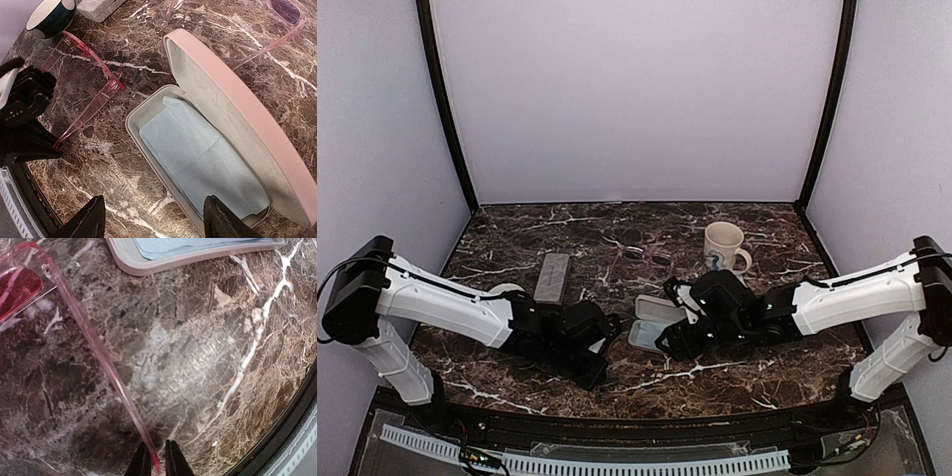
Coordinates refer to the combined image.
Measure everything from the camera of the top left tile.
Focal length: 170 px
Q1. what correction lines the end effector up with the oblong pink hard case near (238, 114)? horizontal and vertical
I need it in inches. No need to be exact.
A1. right 2 / up 2

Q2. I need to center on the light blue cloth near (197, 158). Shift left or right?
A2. right

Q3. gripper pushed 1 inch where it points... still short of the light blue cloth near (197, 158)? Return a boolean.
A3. True

